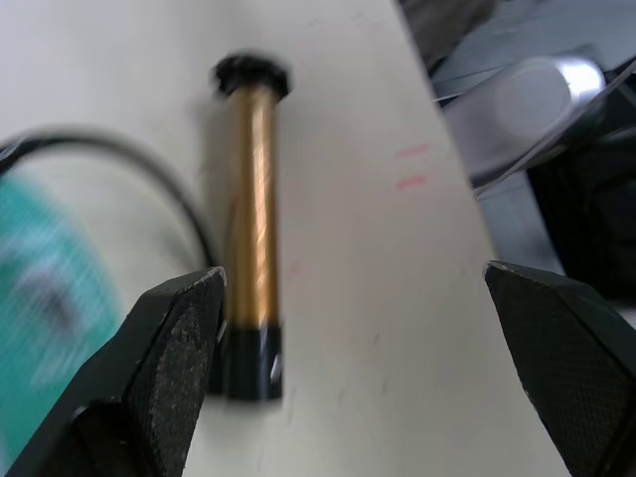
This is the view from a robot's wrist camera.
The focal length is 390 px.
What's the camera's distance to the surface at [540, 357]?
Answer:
Around 3.1 inches.
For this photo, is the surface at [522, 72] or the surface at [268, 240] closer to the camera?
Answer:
The surface at [268, 240], it seems.
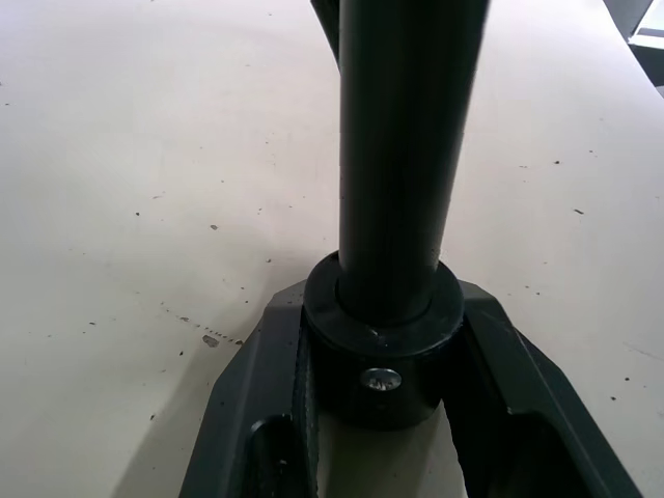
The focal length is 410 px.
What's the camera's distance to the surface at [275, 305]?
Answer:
Around 3.0 inches.
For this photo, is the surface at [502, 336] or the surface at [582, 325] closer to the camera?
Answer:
The surface at [502, 336], it seems.
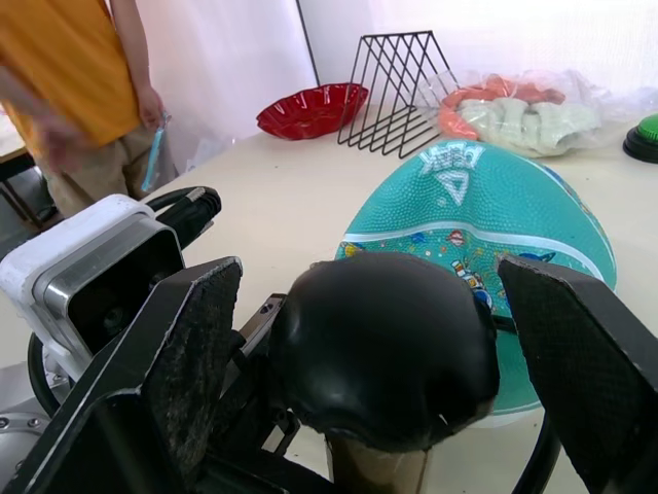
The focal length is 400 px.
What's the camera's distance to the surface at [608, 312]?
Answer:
Around 2.6 inches.
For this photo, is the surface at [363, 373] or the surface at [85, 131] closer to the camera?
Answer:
The surface at [363, 373], it seems.
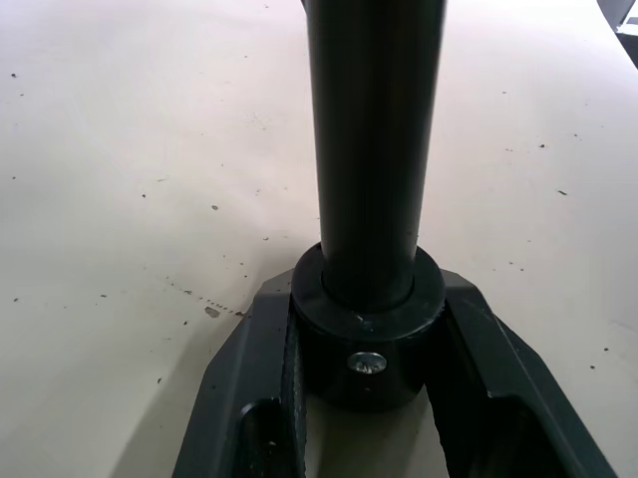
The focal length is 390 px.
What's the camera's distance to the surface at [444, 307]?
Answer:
Around 2.8 inches.
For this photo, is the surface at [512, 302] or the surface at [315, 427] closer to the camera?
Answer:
The surface at [315, 427], it seems.
